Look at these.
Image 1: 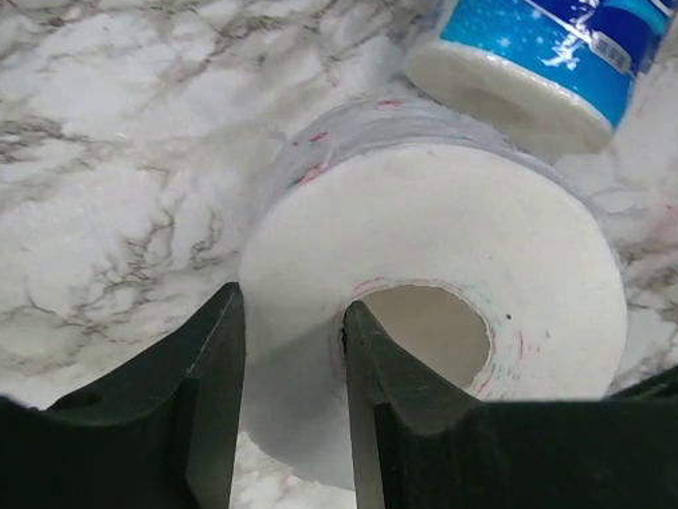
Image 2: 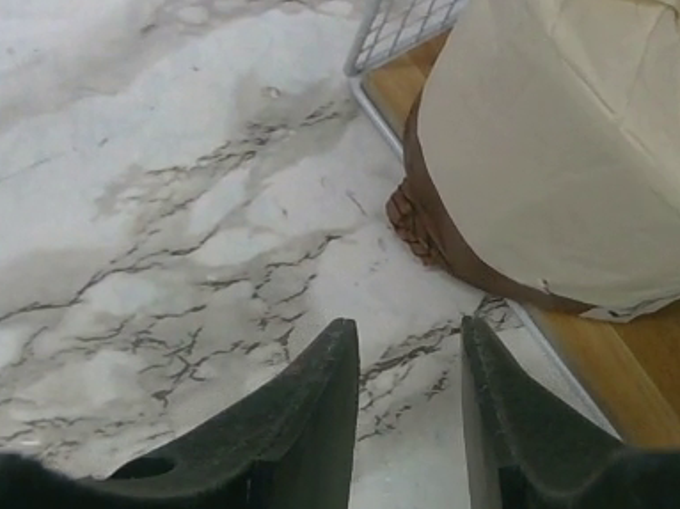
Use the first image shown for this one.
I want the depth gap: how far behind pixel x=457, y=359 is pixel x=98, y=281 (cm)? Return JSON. {"answer_cm": 16}
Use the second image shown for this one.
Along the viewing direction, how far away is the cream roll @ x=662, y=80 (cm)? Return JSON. {"answer_cm": 14}
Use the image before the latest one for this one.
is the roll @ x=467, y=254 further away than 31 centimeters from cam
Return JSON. {"answer": false}
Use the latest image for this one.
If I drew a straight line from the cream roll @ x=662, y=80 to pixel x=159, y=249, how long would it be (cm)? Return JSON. {"answer_cm": 17}
